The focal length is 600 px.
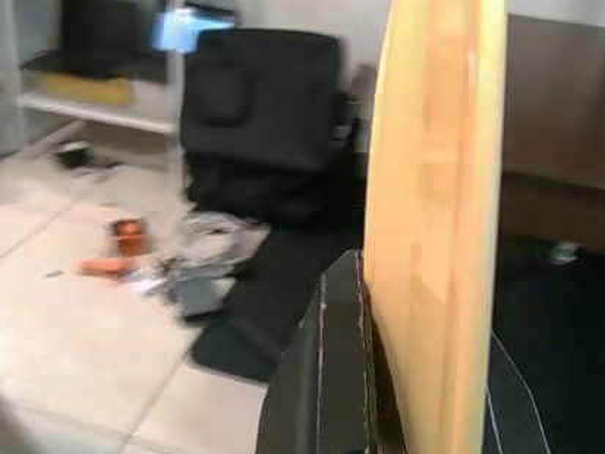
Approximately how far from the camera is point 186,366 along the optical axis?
1.12 meters

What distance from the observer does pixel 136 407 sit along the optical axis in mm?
1056

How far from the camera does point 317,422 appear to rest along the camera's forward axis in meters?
0.07

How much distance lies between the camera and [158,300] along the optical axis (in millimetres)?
1269

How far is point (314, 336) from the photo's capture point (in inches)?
3.26

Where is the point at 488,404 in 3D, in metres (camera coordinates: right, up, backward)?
(0.023, -0.022, -0.073)

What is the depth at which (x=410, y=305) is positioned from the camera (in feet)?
0.25

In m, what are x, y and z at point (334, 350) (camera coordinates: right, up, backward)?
(0.004, -0.016, -0.080)

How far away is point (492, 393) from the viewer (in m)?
0.07

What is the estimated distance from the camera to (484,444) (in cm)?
6.9

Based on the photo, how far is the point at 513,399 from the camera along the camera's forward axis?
0.08 metres

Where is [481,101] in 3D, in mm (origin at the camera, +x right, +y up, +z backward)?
(18, 13, -58)
